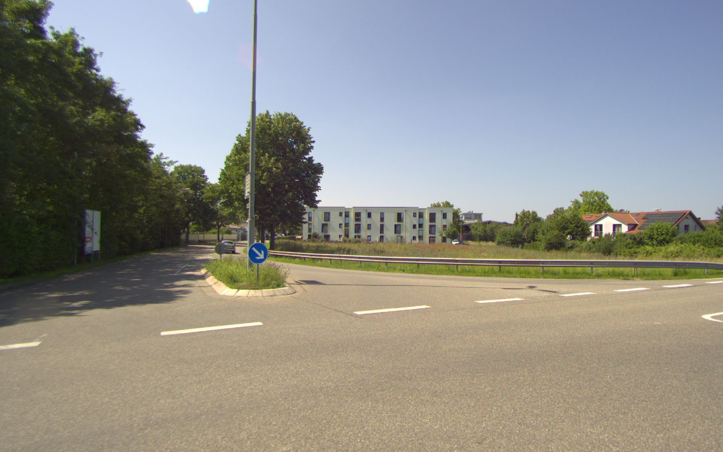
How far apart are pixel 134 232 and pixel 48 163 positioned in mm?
23557

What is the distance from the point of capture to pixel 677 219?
6016 centimetres

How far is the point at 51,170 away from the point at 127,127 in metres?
10.1

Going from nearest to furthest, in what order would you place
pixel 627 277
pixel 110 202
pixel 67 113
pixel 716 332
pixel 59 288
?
pixel 716 332 → pixel 59 288 → pixel 627 277 → pixel 67 113 → pixel 110 202

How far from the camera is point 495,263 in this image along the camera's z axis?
17825mm

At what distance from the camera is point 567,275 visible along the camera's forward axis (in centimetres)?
1610

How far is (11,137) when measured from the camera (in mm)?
14027

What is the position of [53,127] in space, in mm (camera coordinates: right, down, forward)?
(-13555, -4159, 17373)

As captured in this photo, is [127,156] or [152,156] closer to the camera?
[127,156]

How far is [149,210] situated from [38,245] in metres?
32.1

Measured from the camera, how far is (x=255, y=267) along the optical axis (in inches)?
524

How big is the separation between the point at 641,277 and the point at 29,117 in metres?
25.7

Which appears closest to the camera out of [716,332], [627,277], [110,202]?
[716,332]

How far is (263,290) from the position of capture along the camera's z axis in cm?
1049

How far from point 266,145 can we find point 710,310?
3854 cm

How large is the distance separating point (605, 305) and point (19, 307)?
12.5 m

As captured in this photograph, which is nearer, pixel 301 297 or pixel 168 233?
pixel 301 297

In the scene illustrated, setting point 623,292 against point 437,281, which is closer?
point 623,292

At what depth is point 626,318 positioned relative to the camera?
696 cm

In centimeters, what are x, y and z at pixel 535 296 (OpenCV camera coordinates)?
(450, 175, 999)

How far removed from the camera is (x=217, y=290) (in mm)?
10303

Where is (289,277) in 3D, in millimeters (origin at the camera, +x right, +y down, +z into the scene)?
(-2570, 1789, 13941)

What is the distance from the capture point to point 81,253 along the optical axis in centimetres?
2472
